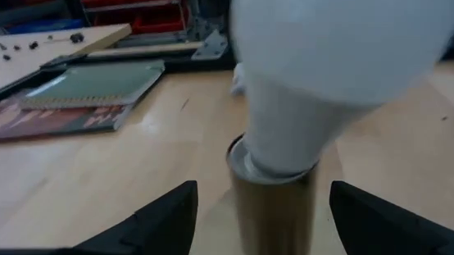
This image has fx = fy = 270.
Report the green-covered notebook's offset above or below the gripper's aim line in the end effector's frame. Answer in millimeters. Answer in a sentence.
In the wrist camera image, the vertical offset of the green-covered notebook from the gripper's pointing line is 9 mm up.

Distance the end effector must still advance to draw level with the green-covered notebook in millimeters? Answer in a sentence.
The approach depth from the fingertips to the green-covered notebook is about 277 mm.

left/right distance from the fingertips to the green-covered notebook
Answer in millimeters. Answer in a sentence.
The left/right displacement of the green-covered notebook relative to the tool tip is 195 mm left.

